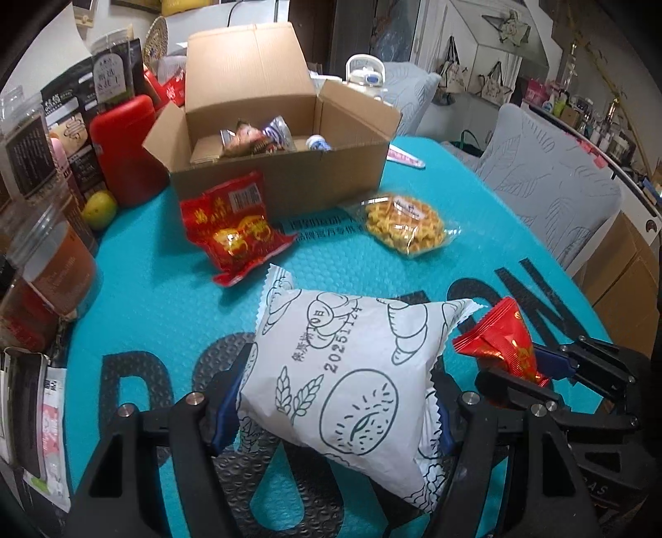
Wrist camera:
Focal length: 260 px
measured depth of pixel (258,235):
0.218m
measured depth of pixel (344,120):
0.323m
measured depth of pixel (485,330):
0.124m
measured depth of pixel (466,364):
0.184m
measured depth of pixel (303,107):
0.378m
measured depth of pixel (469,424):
0.060m
